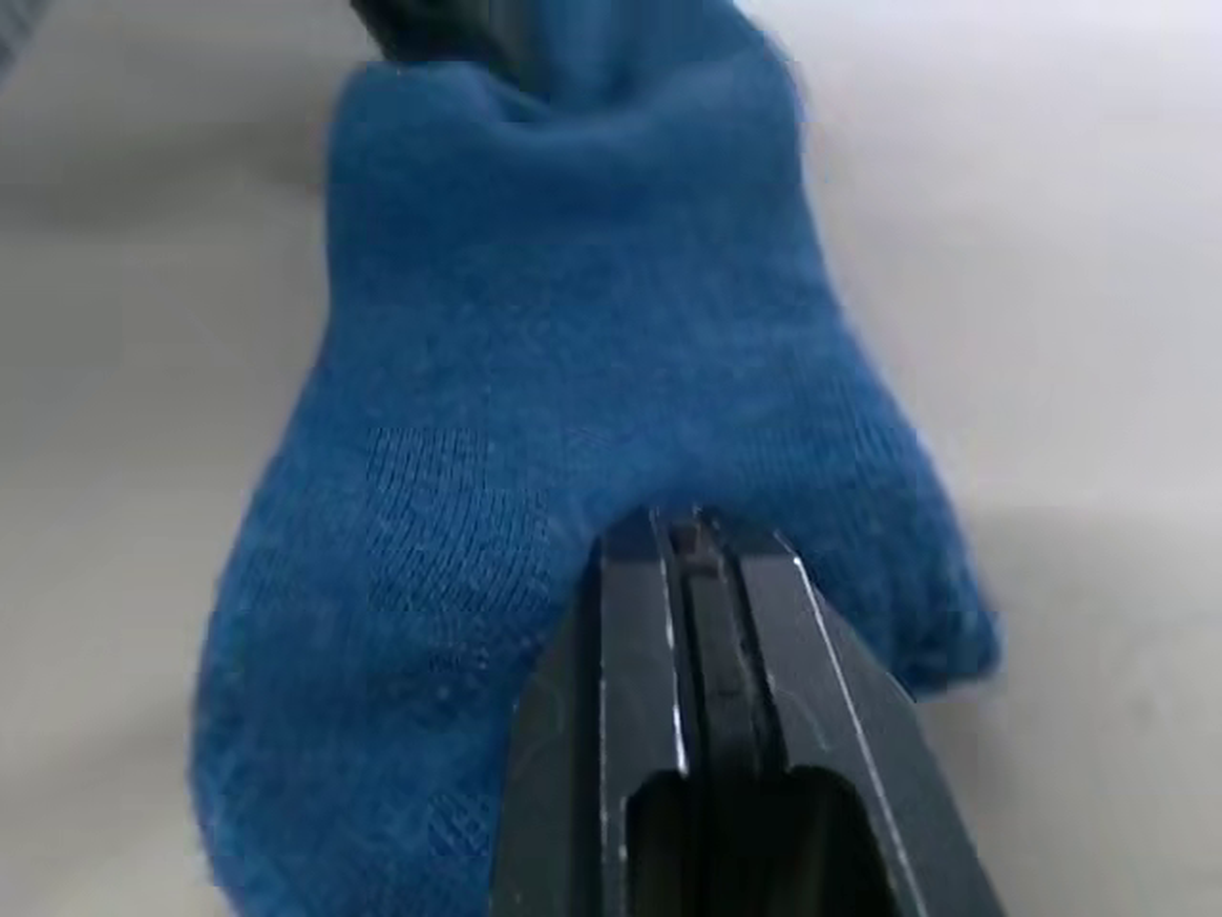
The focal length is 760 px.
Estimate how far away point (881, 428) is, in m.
0.101
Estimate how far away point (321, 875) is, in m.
0.075
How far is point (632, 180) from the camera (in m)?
0.126
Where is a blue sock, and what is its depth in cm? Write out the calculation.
Pixel: (587, 325)
Edges: (230, 563), (849, 332)
Apparent size = √((849 - 230)² + (563 - 332)²) = 661 px
Physical size ≈ 9.2 cm
Distance = focal length × physical size / apparent size = 760 × 9.2 / 661 = 10.6 cm
